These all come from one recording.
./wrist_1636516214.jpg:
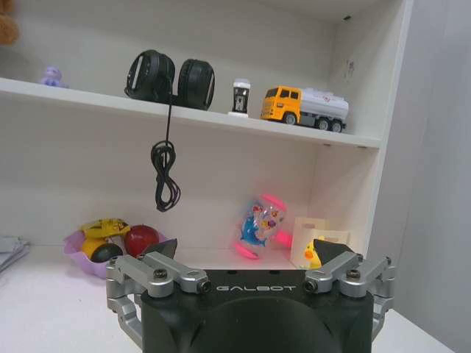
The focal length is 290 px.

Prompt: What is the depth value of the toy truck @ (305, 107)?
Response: 25.2 inches

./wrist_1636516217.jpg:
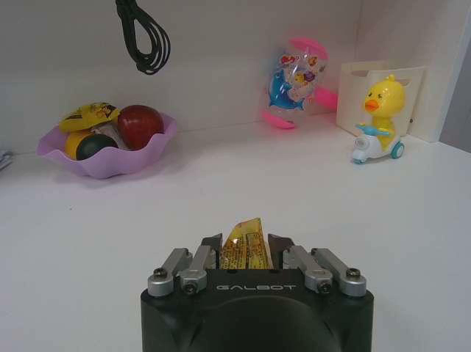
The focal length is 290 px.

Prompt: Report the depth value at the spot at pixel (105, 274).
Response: 10.6 inches

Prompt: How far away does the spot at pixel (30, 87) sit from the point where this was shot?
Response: 20.0 inches

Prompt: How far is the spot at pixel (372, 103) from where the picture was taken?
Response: 16.1 inches

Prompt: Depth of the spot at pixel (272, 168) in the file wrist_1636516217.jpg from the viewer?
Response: 17.4 inches

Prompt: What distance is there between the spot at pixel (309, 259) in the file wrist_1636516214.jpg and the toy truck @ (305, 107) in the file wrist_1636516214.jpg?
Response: 13.1 inches

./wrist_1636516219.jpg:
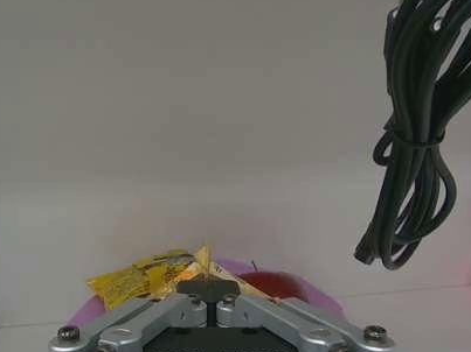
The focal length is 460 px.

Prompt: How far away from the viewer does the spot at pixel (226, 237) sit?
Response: 17.4 inches

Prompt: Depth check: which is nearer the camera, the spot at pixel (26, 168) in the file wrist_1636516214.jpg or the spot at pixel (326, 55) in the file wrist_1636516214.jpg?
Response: the spot at pixel (26, 168) in the file wrist_1636516214.jpg

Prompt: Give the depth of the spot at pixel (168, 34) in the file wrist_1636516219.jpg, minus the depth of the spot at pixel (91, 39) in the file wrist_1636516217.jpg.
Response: -4.7 inches

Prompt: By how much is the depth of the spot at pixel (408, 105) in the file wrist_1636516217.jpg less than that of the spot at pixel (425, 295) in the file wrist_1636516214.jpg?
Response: 16.2 inches

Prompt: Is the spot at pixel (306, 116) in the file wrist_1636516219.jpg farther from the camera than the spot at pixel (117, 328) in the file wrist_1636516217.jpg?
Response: yes

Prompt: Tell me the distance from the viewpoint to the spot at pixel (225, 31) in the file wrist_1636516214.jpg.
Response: 28.7 inches

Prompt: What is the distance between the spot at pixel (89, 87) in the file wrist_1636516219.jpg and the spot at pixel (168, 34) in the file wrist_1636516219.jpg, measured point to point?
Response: 3.1 inches

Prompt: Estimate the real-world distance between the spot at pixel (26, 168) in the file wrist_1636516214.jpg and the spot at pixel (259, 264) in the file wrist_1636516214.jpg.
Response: 23.3 inches

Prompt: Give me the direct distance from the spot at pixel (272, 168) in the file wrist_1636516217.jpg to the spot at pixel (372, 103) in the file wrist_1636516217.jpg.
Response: 6.6 inches

